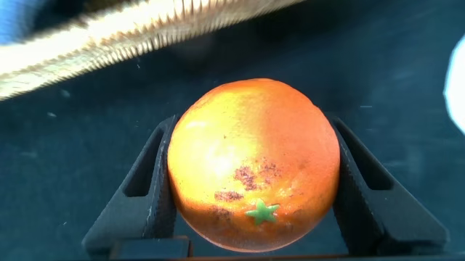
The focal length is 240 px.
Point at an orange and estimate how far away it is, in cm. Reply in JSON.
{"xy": [254, 147], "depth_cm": 7.7}
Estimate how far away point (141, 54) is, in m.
0.139
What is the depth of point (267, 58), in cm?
14.3
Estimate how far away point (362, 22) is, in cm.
13.9
